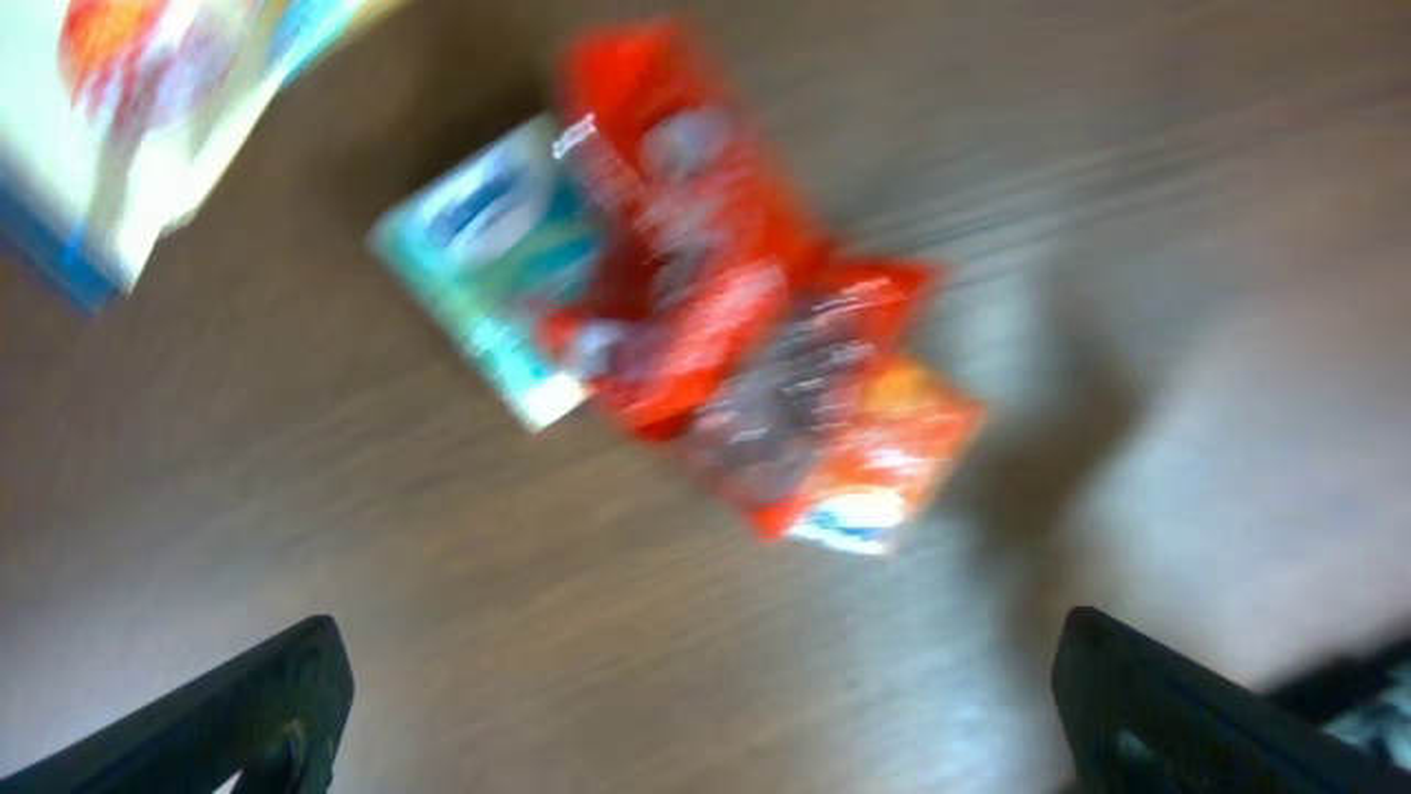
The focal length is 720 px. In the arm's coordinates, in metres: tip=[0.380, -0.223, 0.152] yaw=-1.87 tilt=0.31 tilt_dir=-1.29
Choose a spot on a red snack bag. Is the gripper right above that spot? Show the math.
Red snack bag: pixel (708, 267)
Where the gripper would land: (610, 430)
Offset right in the image: about 0.024 m
Offset up in the image: about 0.041 m
Image right, in the arm's axes = (cos(yaw), sin(yaw)) = (cos(-1.87), sin(-1.87)) = (-0.295, -0.956)
Image up, in the arm's axes = (-sin(yaw), cos(yaw)) = (0.956, -0.295)
Move = offset right * image right + offset up * image up = 0.024 * (-0.295, -0.956) + 0.041 * (0.956, -0.295) = (0.032, -0.035) m
Target = tip + move = (0.380, -0.223) + (0.032, -0.035) = (0.412, -0.258) m
Distance to move = sqrt(0.032^2 + (-0.035)^2) = 0.047 m
Lined up (within 0.02 m)? 0.047 >= 0.02, so no
